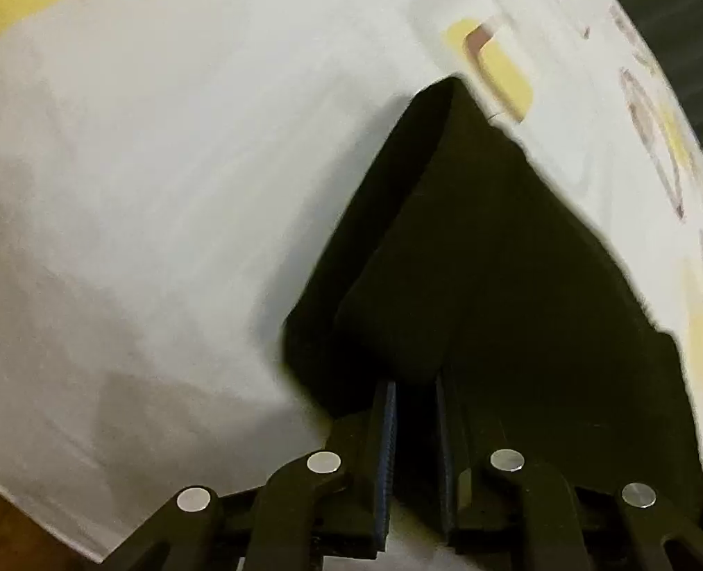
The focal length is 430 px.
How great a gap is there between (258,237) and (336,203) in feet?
0.113

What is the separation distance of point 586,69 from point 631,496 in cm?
50.9

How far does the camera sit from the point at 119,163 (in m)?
0.107

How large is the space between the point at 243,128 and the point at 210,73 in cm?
2.5

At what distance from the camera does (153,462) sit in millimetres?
97

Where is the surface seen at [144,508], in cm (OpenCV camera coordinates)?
(-5.7, 5.8, 9.2)

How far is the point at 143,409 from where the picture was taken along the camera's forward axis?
0.325ft

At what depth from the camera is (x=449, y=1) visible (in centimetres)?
24.7

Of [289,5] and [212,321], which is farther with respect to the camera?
[289,5]

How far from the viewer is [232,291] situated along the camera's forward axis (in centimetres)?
12.1

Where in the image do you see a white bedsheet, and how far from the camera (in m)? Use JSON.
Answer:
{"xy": [132, 140], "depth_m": 0.111}

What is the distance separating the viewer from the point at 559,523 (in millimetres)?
54

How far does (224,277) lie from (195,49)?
83 millimetres

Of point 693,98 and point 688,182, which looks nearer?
point 688,182

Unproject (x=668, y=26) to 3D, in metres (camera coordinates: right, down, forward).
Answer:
(1.925, -1.647, 1.735)

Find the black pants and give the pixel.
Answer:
[500,252]

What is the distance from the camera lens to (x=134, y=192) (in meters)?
0.109

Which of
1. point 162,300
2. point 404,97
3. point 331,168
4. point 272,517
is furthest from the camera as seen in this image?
point 404,97

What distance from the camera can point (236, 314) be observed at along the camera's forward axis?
0.395 ft
